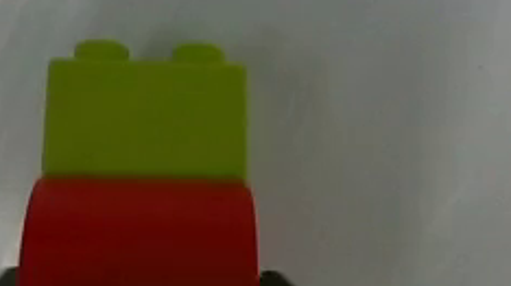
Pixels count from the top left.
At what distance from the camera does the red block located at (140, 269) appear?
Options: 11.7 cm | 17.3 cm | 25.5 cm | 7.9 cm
11.7 cm
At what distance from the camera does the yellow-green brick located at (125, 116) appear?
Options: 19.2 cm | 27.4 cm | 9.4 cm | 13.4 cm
13.4 cm
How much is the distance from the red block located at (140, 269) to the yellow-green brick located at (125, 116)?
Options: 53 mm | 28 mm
28 mm
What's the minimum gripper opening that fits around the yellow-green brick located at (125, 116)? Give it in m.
0.018 m
